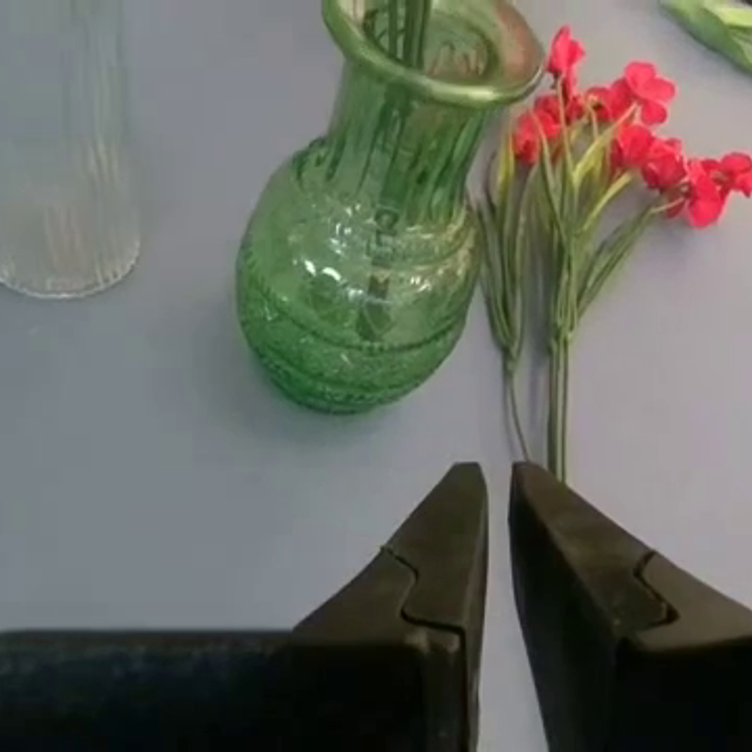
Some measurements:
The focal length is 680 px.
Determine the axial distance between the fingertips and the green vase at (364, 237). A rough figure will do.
Close to 8 centimetres.

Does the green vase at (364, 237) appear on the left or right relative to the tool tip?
I'm going with left.

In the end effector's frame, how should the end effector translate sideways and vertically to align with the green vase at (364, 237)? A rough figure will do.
Shift 3 centimetres to the left and 3 centimetres up.

